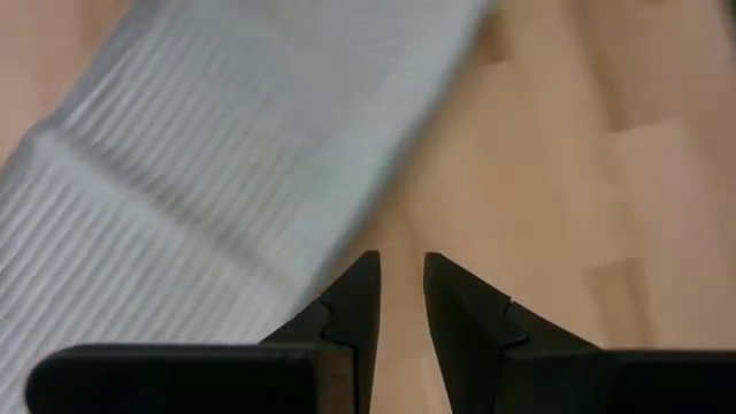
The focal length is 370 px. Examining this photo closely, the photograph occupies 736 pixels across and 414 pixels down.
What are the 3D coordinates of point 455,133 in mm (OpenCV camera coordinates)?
(47, -42, 204)

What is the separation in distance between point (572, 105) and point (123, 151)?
246mm

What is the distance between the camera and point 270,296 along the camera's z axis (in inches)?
7.55

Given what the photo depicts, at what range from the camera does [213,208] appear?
195 millimetres

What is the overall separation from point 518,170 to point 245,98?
6.05 inches

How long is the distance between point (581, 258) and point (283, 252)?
0.16 metres

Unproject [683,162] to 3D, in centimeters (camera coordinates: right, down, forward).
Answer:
(17.6, -2.7, 20.8)

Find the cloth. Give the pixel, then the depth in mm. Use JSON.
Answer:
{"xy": [230, 150], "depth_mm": 198}

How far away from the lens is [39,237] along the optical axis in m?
0.19

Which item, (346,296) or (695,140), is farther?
(695,140)

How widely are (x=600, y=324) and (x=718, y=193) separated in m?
0.10

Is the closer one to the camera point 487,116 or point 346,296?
point 346,296

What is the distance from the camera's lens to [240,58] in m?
0.20

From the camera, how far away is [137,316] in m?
0.19

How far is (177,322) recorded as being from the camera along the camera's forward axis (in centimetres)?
18.8

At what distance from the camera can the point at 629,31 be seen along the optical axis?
0.21 m

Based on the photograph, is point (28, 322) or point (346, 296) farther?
point (28, 322)

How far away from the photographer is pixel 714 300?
201 millimetres
